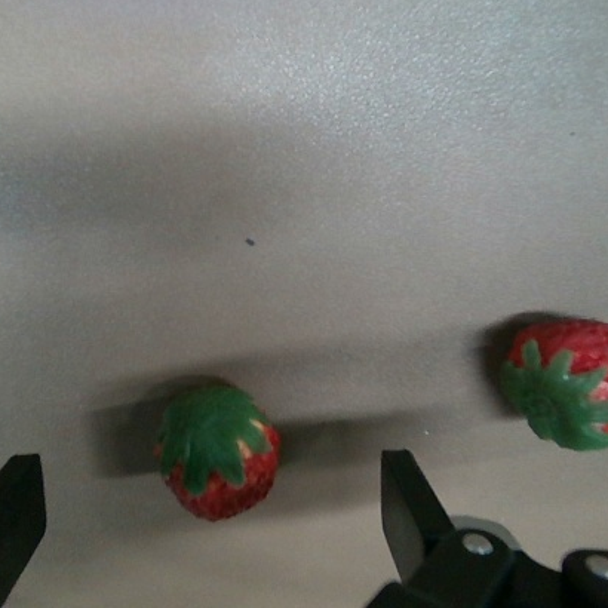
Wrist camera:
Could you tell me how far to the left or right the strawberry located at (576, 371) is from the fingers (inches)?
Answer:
Should be 3.4 inches to the right.
